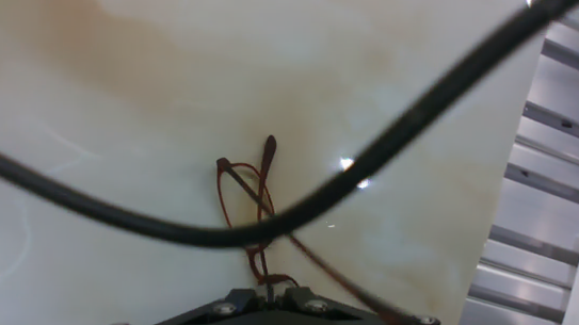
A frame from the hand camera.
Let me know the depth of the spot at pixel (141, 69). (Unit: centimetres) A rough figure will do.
25
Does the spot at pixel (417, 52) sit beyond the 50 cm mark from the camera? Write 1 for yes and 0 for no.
0
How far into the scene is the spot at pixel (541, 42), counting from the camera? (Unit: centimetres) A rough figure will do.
30
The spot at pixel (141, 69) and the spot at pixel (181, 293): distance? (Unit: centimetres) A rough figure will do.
12
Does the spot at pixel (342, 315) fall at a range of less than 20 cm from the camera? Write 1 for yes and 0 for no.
1
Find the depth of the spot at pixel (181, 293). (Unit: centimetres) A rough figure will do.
26
